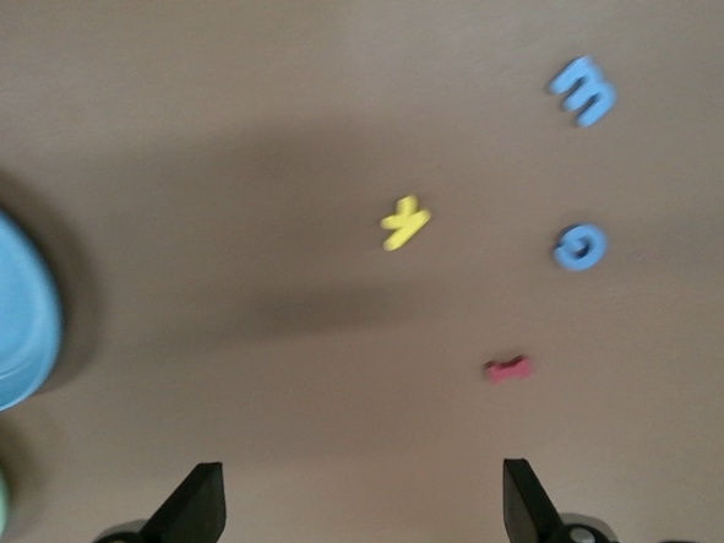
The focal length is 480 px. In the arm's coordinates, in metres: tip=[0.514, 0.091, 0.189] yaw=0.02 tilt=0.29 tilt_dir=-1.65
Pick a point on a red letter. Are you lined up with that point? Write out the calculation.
Red letter: pixel (505, 368)
Where the gripper would land: (384, 272)
Offset right in the image ~ 0.093 m
Offset up in the image ~ -0.079 m
Image right, in the arm's axes = (cos(yaw), sin(yaw)) = (cos(0.02), sin(0.02)) = (1.000, 0.020)
Image up, in the arm's axes = (-sin(yaw), cos(yaw)) = (-0.020, 1.000)
Move = offset right * image right + offset up * image up = 0.093 * (1.000, 0.020) + (-0.079) * (-0.020, 1.000) = (0.095, -0.077) m
Goal = tip + move = (0.514, 0.091) + (0.095, -0.077) = (0.609, 0.014) m
Length of the move = sqrt(0.095**2 + (-0.077)**2) = 0.122 m
Lined up (within 0.02 m)? 0.122 >= 0.02, so no
